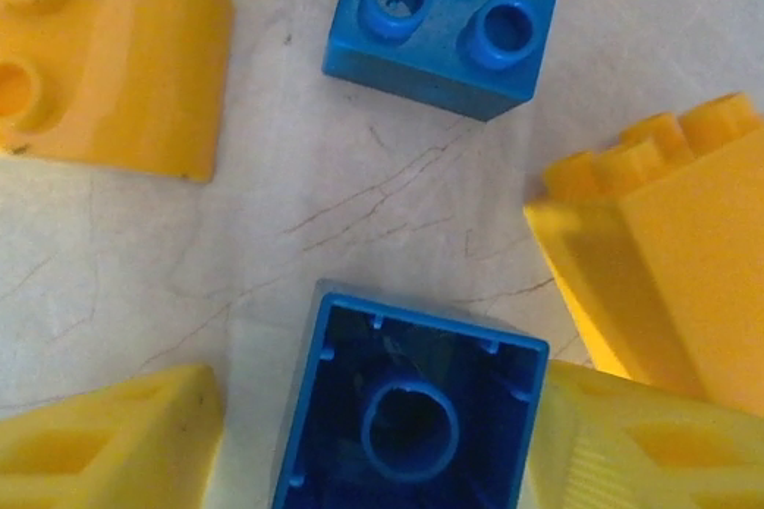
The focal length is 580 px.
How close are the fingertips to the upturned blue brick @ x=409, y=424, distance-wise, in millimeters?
10 mm in a straight line.
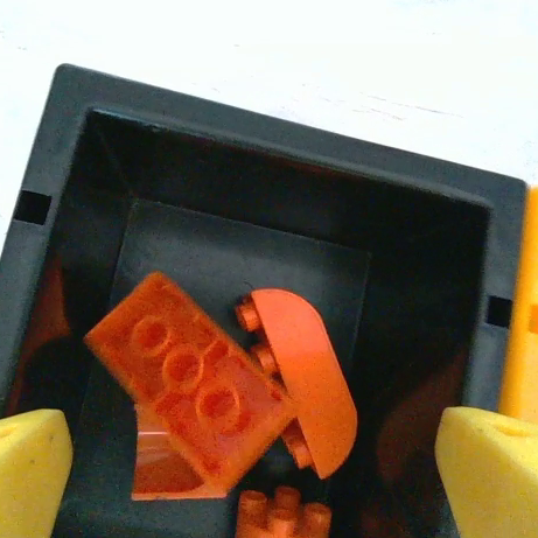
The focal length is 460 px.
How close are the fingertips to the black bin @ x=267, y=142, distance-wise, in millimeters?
66 mm in a straight line.
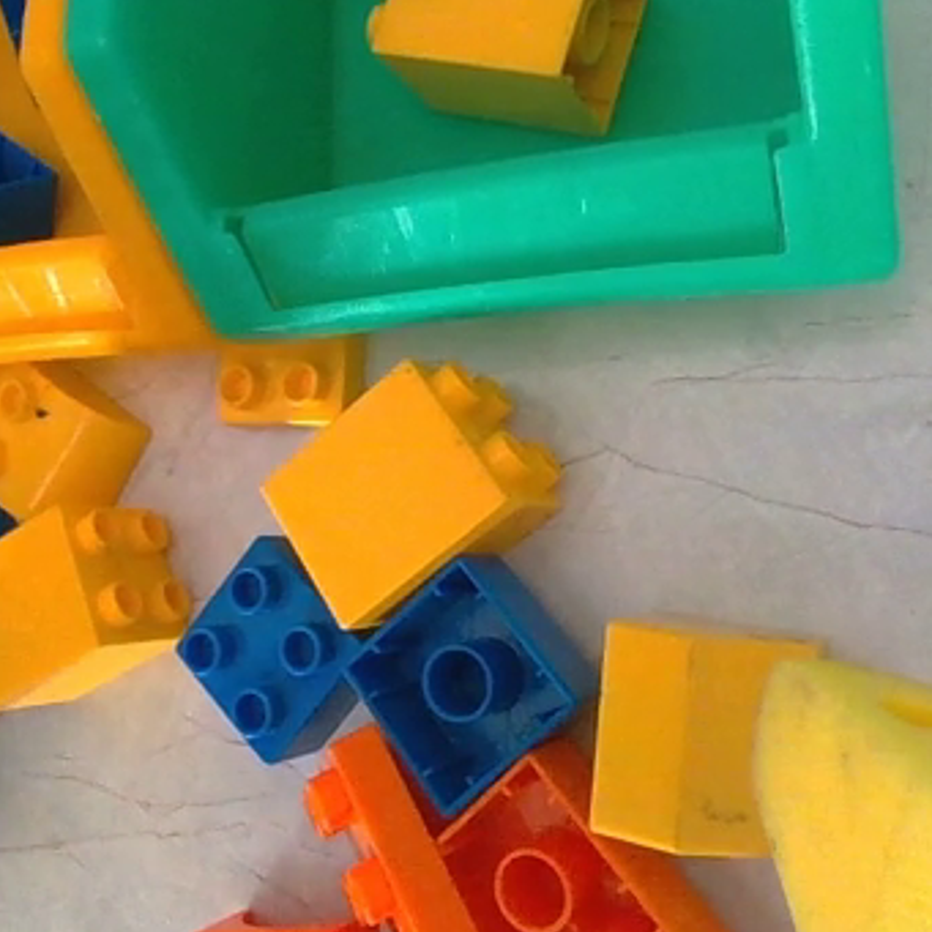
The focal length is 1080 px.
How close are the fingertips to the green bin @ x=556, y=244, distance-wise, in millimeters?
102 mm in a straight line.
